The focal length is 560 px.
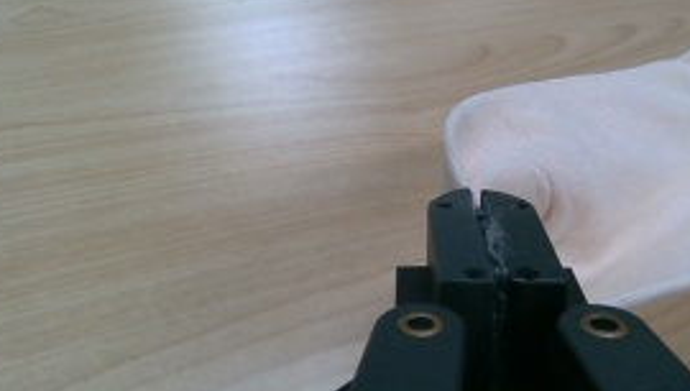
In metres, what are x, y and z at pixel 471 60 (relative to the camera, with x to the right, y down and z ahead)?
(0.057, -0.060, 0.244)

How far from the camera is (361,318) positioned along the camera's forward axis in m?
0.16

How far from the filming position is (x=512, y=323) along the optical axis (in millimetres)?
78

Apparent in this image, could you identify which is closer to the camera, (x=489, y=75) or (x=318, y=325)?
(x=318, y=325)

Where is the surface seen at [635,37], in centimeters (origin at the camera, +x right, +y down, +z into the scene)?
(14.9, -8.2, 27.0)

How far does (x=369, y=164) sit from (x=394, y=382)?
0.14m

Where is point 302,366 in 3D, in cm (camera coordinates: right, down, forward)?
(-1.1, 4.6, 15.0)

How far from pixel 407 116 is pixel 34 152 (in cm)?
12.7

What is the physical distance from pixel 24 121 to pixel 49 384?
9.7 centimetres

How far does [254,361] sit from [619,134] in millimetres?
111

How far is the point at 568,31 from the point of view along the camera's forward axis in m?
0.27

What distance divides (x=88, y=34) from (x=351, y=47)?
10.2 cm

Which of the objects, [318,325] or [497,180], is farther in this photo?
[318,325]

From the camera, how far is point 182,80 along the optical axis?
8.67 inches

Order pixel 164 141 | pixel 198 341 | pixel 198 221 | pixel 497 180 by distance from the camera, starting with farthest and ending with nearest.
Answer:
pixel 164 141 → pixel 198 221 → pixel 198 341 → pixel 497 180

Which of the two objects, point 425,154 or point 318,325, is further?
point 425,154

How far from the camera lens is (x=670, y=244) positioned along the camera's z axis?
11.4 centimetres

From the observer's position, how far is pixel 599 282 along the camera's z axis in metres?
0.11

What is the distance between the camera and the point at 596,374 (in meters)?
0.06

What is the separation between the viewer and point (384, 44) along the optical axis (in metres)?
0.25

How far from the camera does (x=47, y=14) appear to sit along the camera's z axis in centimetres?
23.8

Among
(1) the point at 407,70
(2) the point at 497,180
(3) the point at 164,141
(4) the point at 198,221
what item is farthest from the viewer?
(1) the point at 407,70

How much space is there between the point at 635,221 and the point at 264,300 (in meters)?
0.10
